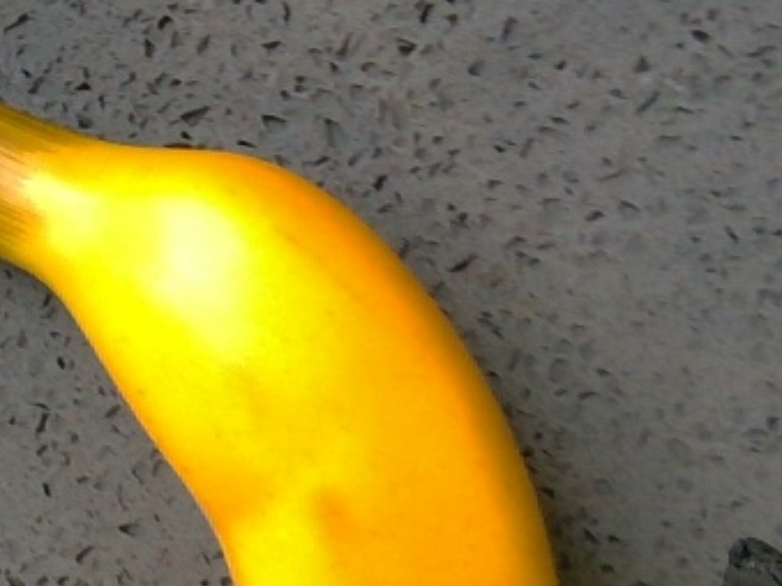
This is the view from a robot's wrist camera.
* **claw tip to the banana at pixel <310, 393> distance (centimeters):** 2
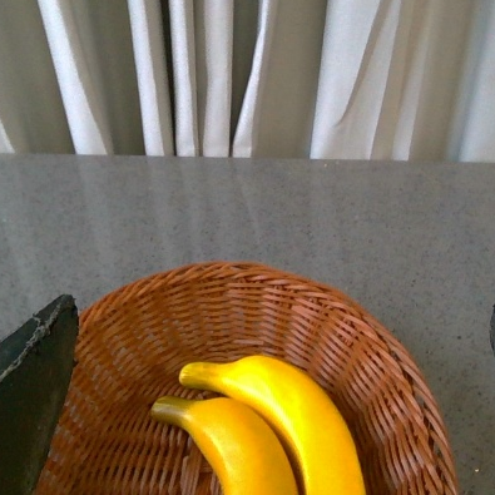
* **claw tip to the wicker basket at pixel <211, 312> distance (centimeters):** 27
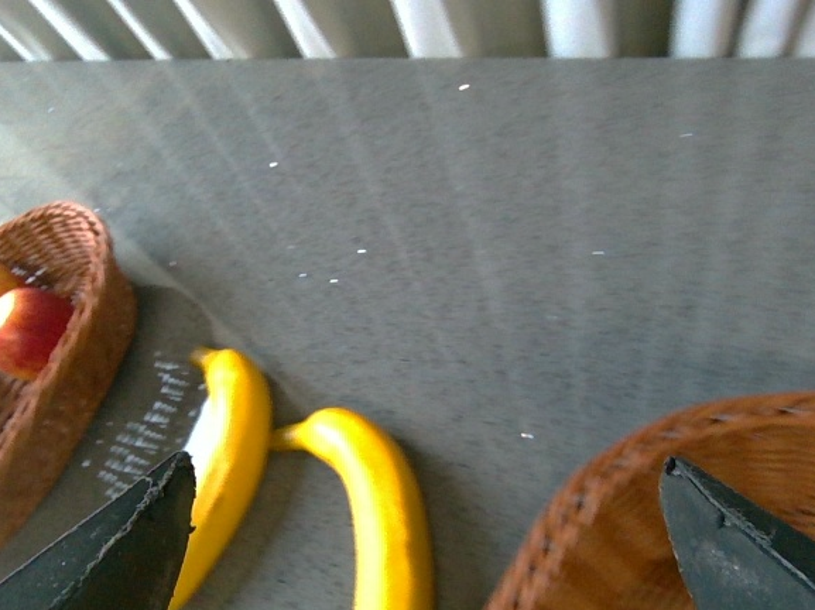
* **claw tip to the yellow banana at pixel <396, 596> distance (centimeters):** 18
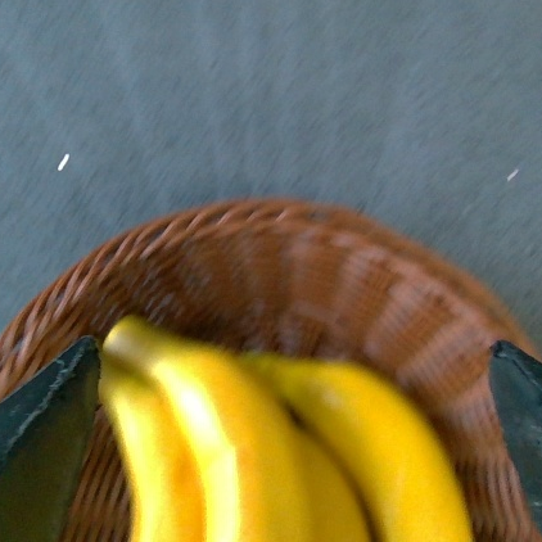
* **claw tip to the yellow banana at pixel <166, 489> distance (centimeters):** 10
